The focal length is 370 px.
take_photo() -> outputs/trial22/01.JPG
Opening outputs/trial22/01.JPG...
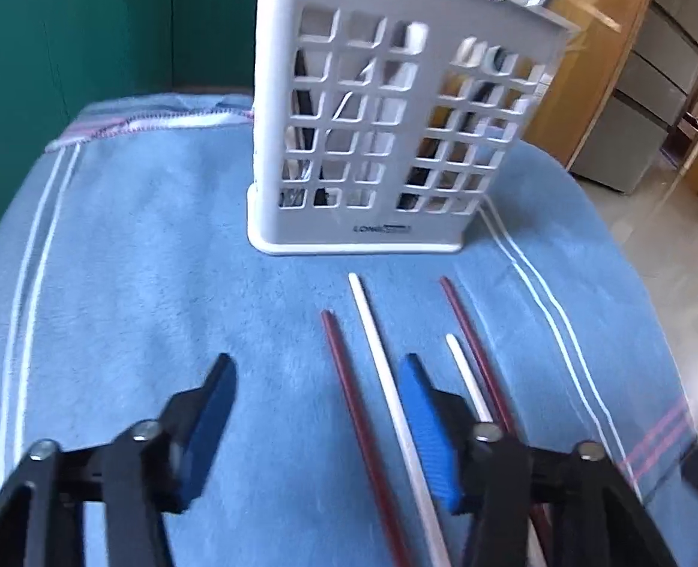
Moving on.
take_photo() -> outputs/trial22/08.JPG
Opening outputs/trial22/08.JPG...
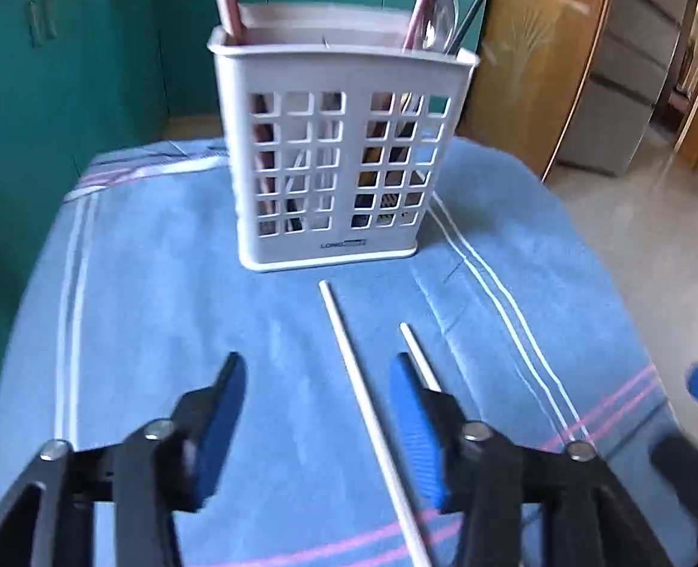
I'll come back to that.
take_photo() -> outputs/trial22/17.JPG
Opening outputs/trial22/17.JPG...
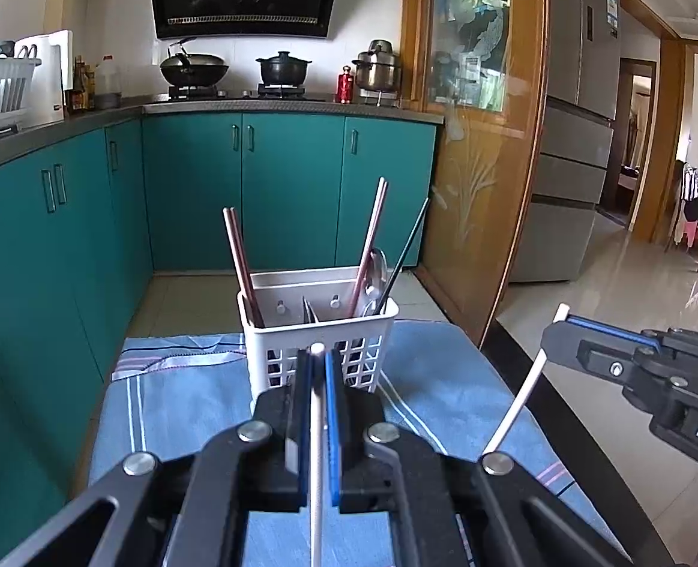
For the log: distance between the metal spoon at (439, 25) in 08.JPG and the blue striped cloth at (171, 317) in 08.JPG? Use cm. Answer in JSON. {"value_cm": 26.0}
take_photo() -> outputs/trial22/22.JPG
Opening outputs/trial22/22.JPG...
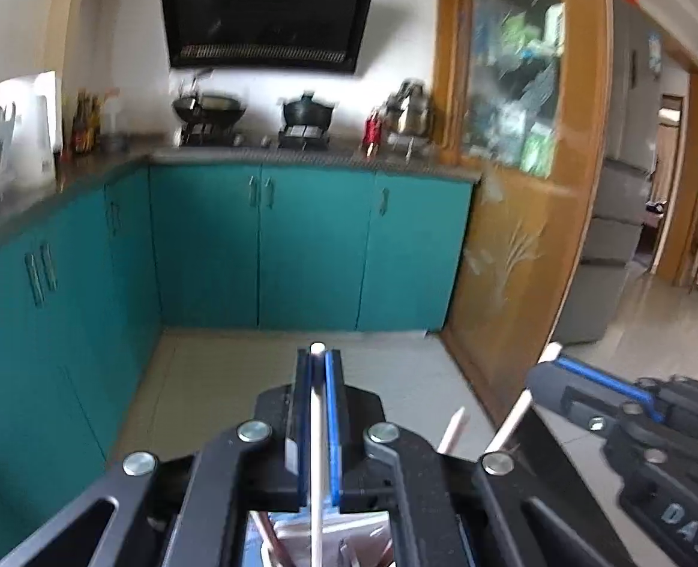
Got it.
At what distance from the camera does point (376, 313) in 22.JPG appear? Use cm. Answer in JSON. {"value_cm": 159.2}
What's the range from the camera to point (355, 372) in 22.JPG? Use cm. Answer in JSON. {"value_cm": 142.2}
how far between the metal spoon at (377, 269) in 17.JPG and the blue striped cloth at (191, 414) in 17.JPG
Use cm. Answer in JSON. {"value_cm": 26.9}
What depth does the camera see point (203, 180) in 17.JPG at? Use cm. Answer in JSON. {"value_cm": 137.8}
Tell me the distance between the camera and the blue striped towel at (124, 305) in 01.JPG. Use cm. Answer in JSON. {"value_cm": 16.1}
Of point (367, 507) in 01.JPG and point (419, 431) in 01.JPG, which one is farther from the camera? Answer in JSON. {"value": "point (367, 507) in 01.JPG"}
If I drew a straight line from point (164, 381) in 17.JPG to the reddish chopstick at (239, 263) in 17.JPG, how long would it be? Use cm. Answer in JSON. {"value_cm": 21.5}
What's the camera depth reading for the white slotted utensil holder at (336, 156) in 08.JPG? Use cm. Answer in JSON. {"value_cm": 20.2}
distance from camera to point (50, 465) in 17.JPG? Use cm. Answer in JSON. {"value_cm": 52.2}
